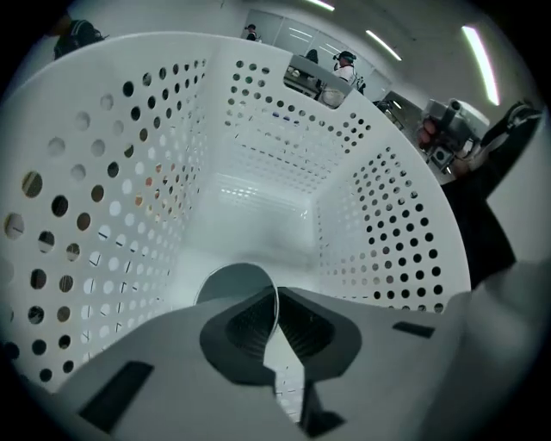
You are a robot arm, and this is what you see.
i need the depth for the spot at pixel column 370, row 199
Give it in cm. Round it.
~16cm
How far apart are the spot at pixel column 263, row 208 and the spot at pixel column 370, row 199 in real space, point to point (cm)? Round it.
~18cm
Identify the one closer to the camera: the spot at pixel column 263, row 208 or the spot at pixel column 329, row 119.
the spot at pixel column 329, row 119
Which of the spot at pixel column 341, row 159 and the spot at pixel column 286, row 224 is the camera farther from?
the spot at pixel column 286, row 224
